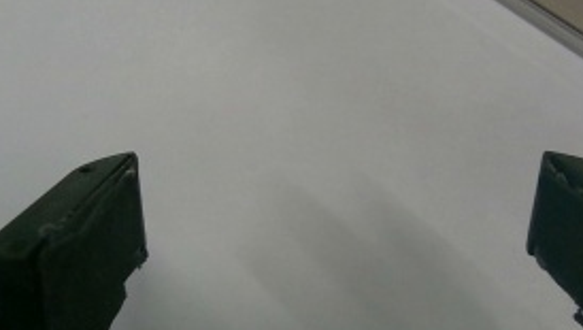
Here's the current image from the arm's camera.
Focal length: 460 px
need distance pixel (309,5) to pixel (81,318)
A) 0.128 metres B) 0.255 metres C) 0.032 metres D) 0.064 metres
A) 0.128 metres
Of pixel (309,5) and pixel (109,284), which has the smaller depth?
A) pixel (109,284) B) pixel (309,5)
A) pixel (109,284)
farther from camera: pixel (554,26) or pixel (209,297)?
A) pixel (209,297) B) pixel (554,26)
B) pixel (554,26)
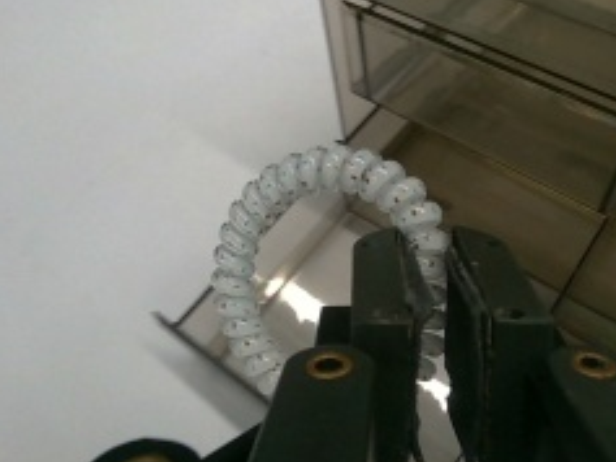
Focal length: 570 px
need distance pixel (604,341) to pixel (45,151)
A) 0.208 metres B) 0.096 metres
A) 0.208 metres
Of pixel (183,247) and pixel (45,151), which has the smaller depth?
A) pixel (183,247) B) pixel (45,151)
A) pixel (183,247)
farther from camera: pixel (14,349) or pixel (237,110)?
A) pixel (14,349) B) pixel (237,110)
B) pixel (237,110)
